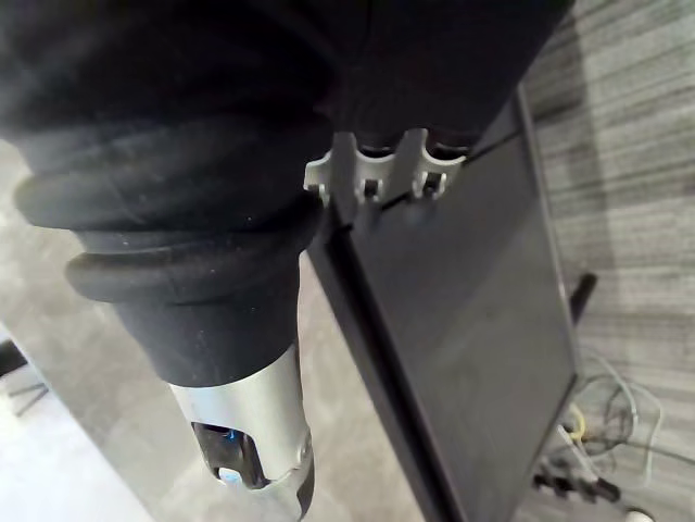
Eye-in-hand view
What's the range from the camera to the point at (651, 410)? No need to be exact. 64cm.
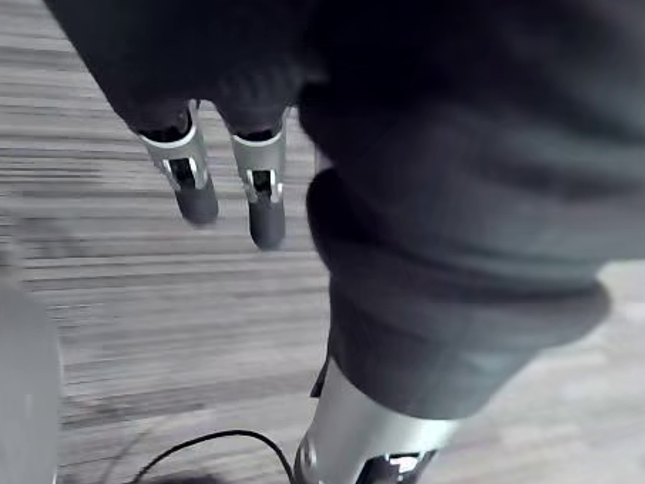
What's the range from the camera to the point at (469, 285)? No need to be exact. 7cm.
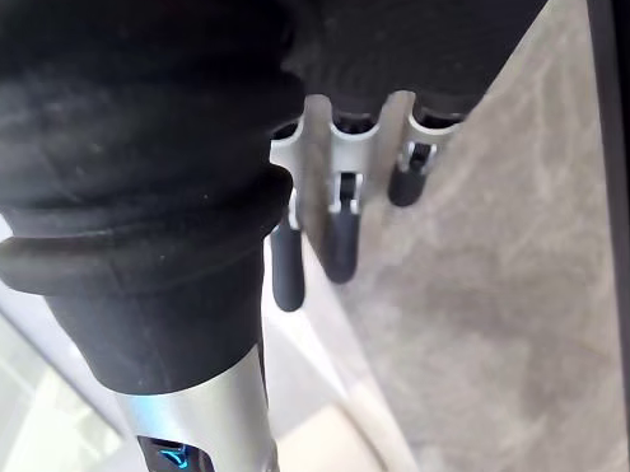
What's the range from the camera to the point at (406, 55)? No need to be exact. 8cm.
